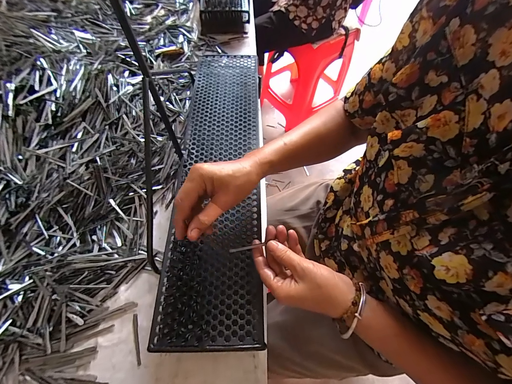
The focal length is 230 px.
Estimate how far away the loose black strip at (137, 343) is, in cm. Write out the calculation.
Edges: (134, 313), (138, 367)
True size ≈ 8.0 cm
Size in the image = √((138 - 134)² + (367 - 313)²) = 54 px
Depth = focal length · true size / size in the image = 230 · 8.0 / 54 = 34.1 cm
